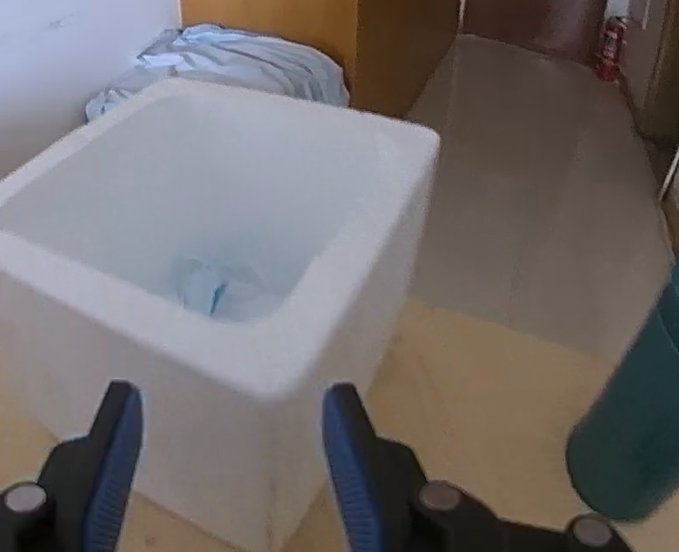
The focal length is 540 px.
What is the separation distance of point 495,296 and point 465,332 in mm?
1196

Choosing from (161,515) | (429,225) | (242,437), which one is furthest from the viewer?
(429,225)

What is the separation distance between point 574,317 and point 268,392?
4.966 ft

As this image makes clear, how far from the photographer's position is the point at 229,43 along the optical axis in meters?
1.43

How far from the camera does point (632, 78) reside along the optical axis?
2.73m

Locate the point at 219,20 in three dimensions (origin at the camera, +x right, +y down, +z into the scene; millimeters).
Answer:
(-341, -784, 1470)

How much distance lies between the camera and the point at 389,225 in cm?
20.1

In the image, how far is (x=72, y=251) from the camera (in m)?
0.25

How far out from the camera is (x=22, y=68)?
3.262ft

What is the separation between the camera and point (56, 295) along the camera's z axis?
0.523 ft

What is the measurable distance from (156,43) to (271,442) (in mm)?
1560

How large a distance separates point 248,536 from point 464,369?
0.19 m

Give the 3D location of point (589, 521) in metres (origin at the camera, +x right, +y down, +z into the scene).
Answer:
(0.044, 0.040, 0.076)

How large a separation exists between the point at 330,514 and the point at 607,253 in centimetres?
174.0

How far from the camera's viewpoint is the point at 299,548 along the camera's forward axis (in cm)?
25.6

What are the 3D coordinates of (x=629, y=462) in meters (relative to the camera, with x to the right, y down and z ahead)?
(0.165, 0.101, 0.251)

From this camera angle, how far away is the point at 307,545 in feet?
0.84

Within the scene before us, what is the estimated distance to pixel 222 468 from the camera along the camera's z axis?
0.600 ft

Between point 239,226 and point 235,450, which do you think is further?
point 239,226

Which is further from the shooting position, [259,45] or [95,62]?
[259,45]

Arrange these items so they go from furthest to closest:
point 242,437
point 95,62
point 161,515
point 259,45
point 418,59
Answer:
point 418,59 > point 259,45 > point 95,62 > point 161,515 > point 242,437

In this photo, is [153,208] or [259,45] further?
[259,45]

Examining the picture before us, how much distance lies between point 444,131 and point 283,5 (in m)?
1.08
